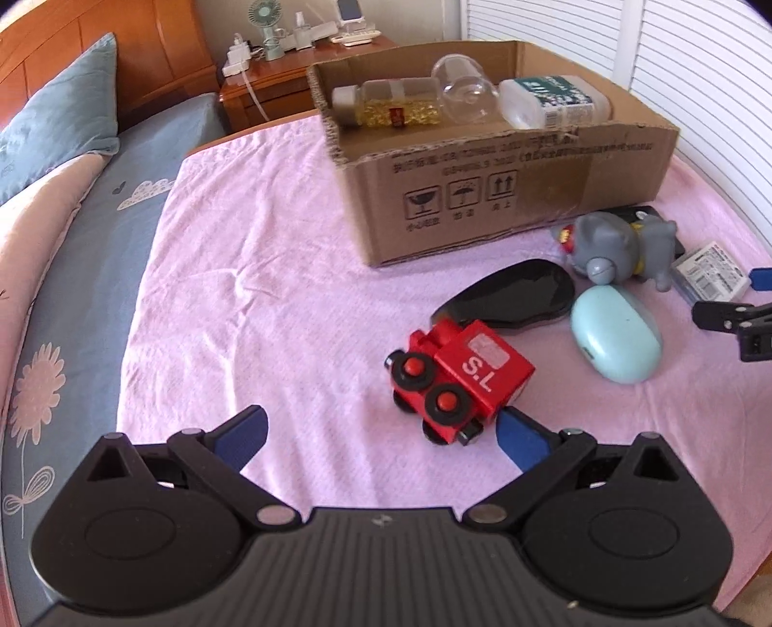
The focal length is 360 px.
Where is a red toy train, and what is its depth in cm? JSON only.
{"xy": [457, 375], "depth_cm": 13.6}
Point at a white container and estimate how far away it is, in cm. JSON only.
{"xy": [534, 101], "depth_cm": 22.3}
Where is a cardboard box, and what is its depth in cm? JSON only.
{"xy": [424, 190], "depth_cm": 17.6}
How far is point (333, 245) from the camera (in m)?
0.23
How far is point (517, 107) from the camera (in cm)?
24.5
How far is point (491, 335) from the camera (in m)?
0.15
